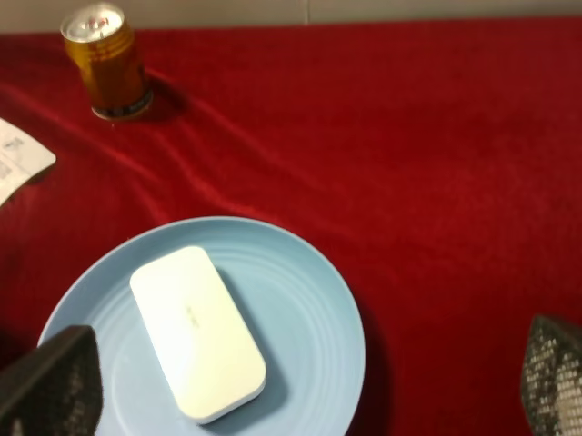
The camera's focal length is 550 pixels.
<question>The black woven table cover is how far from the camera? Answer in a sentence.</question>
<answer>I can't answer that: there isn't a black woven table cover in the photo.</answer>
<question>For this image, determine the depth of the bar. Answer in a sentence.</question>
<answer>The z-distance from the camera to the bar is 0.383 m.</answer>
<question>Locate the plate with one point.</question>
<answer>(318, 300)</answer>
